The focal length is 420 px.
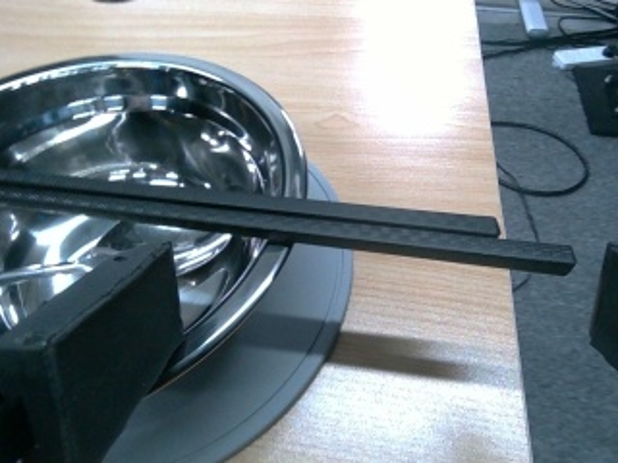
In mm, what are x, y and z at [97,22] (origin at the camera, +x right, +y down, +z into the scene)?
(-136, -136, 284)

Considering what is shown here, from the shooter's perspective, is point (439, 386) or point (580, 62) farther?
point (580, 62)

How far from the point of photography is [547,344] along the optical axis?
0.773 meters

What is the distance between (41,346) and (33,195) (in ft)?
0.265

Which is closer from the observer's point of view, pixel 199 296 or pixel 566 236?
pixel 199 296

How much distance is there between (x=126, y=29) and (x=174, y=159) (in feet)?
0.513

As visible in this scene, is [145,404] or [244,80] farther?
[244,80]

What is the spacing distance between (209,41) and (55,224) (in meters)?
0.154

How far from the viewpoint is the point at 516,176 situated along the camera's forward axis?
1.017 meters

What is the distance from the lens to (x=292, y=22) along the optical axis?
27.3cm

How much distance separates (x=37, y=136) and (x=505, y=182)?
1.033 metres

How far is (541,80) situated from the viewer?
123.3 cm

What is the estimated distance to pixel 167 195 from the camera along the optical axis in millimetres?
115

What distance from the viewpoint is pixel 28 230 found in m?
0.164

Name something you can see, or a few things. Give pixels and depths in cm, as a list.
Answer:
- grey plate (315, 309): 14.9 cm
- steel bowl (130, 145): 17.5 cm

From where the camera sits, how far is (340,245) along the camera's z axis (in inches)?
4.17

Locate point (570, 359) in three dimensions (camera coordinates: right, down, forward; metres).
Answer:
(0.498, 0.245, 0.752)

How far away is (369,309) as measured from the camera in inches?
6.00
